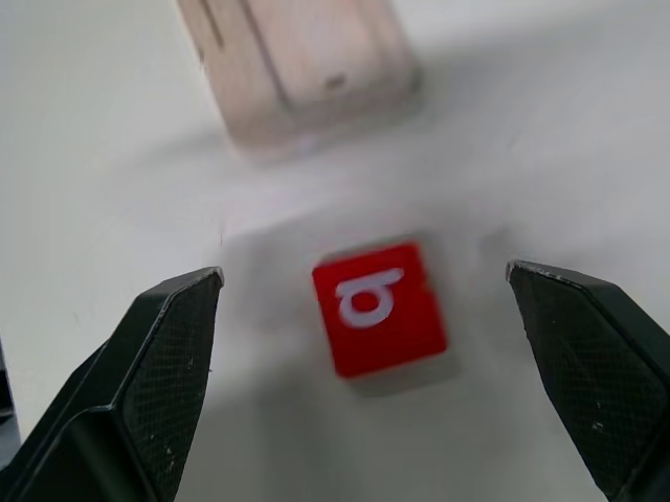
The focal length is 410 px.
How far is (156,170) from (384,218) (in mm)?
74

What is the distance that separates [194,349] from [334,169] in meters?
0.07

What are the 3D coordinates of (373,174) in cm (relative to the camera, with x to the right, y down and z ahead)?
(1.4, -2.4, 13.0)

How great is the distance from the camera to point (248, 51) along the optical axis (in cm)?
13.3

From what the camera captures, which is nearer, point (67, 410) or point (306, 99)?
point (67, 410)

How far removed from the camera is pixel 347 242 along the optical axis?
0.13 m

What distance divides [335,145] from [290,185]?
0.063 ft

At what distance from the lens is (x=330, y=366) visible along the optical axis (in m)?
0.12

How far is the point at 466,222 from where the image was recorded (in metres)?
0.13

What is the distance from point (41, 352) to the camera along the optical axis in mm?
121

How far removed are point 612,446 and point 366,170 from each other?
92 millimetres

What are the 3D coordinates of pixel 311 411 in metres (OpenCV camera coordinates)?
(-0.005, 0.044, 0.113)

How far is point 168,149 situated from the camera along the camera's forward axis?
132 mm

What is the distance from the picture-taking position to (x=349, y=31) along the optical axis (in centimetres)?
13.7

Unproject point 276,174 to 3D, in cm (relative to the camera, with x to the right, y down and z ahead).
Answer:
(-1.6, -2.4, 12.9)

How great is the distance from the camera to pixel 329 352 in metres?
0.12

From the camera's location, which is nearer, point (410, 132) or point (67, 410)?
point (67, 410)

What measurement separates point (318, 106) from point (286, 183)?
2.8cm

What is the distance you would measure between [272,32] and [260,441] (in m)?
0.12

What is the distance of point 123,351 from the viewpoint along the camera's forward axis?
0.208 feet

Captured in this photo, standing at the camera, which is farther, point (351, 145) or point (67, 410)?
point (351, 145)
